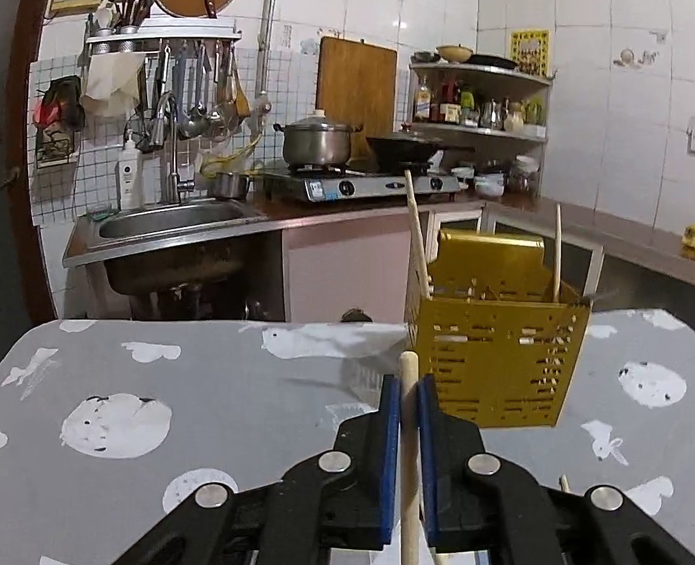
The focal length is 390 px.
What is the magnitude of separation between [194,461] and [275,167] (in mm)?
1349

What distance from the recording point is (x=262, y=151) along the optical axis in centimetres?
155.3

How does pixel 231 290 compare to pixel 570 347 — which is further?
pixel 231 290

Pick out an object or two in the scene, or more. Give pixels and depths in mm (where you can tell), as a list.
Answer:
- pale chopstick [409,555]
- caddy [495,359]: 311 mm
- grey cloth [120,459]: 275 mm

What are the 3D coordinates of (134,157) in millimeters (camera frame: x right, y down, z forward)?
(-774, -438, 1219)

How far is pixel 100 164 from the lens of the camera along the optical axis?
1.209m

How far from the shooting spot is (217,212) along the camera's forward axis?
119.5cm

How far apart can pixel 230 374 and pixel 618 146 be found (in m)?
1.930

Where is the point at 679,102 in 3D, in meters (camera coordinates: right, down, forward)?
(1.446, -0.843, 1.163)

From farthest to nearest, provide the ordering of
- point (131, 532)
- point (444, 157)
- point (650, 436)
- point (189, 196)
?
point (444, 157), point (189, 196), point (650, 436), point (131, 532)

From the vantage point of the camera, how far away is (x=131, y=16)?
0.995 m

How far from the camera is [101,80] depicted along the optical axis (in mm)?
969

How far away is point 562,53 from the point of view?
1.596m

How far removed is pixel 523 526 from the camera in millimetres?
51

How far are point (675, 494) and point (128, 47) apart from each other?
1669 mm

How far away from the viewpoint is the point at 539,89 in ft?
5.744

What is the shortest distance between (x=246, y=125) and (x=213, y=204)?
16.13 inches

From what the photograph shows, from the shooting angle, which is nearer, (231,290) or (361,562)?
(361,562)
